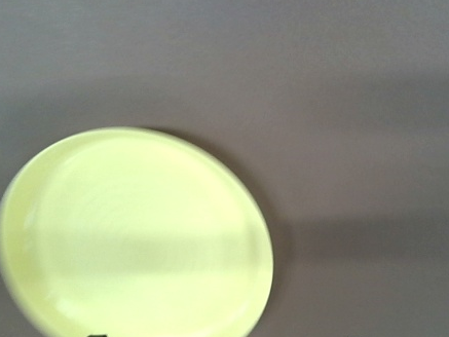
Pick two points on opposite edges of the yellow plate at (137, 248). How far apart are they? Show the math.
Actual span ≈ 18.8 cm
Edges: (3, 197), (266, 302)
Span in the image = √((266 - 3)² + (302 - 197)²) = 283 px
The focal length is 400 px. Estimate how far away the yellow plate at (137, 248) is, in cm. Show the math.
Distance from the camera = focal length · actual span / span in the image = 400 · 18.8 / 283 = 26.6 cm
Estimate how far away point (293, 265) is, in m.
0.28
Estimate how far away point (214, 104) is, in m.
0.25
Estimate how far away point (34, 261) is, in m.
0.28
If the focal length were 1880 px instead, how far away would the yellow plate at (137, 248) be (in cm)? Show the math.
Distance from the camera = focal length · actual span / span in the image = 1880 · 18.8 / 283 = 124.9 cm
